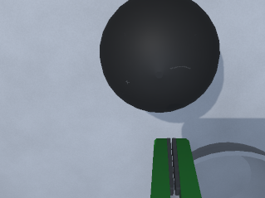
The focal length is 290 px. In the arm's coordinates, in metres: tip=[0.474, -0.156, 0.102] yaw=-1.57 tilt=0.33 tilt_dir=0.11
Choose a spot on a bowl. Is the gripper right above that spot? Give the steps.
Bowl: at (242, 197)
Spot straight below the gripper: (167, 87)
Offset right in the picture ≈ 0.055 m
Offset up in the picture ≈ -0.082 m
Picture right, in the arm's axes = (cos(yaw), sin(yaw)) = (cos(-1.57), sin(-1.57)) = (0.001, -1.000)
Picture up, in the arm's axes = (-sin(yaw), cos(yaw)) = (1.000, 0.001)
Move = offset right · picture right + offset up · picture up = 0.055 · (0.001, -1.000) + (-0.082) · (1.000, 0.001) = (-0.082, -0.055) m
New position = tip + move = (0.474, -0.156) + (-0.082, -0.055) = (0.392, -0.211) m
Distance to move = √((-0.082)² + (-0.055)²) = 0.099 m
Lined up (within 0.02 m)? 0.099 ≥ 0.02, so no
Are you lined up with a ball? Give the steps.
Ball: at (160, 51)
Spot straight below the gripper: (167, 87)
Offset right in the picture ≈ -0.005 m
Offset up in the picture ≈ 0.039 m
Picture right, in the arm's axes = (cos(yaw), sin(yaw)) = (cos(-1.57), sin(-1.57)) = (0.001, -1.000)
Picture up, in the arm's axes = (-sin(yaw), cos(yaw)) = (1.000, 0.001)
Move = offset right · picture right + offset up · picture up = -0.005 · (0.001, -1.000) + 0.039 · (1.000, 0.001) = (0.039, 0.005) m
New position = tip + move = (0.474, -0.156) + (0.039, 0.005) = (0.513, -0.151) m
Distance to move = √(0.039² + 0.005²) = 0.039 m
Lined up (within 0.02 m)? 0.039 ≥ 0.02, so no
